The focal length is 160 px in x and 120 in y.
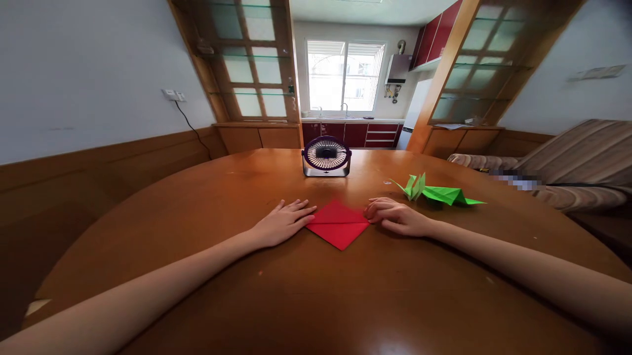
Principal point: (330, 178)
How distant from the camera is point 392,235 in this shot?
0.972 feet

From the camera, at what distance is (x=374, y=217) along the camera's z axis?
32.8cm

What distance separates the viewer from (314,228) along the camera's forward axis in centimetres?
30.9

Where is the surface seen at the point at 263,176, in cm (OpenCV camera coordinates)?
(-23.2, -0.8, 54.3)

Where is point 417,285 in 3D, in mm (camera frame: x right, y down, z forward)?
(121, 198, 219)

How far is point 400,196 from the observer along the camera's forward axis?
1.439 feet

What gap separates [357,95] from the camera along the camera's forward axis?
3474 mm

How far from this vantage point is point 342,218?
1.102ft

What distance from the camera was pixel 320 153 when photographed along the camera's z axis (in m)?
0.513

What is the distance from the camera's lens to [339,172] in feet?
1.899

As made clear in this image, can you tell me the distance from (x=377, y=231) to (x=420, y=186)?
0.189m

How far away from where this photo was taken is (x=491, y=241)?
24.2 centimetres

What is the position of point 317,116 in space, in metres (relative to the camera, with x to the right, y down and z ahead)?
(-0.247, -1.617, 3.076)

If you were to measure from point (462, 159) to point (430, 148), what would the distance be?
378mm

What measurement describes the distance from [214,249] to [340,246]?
19.1 cm

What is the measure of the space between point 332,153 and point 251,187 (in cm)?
28.8
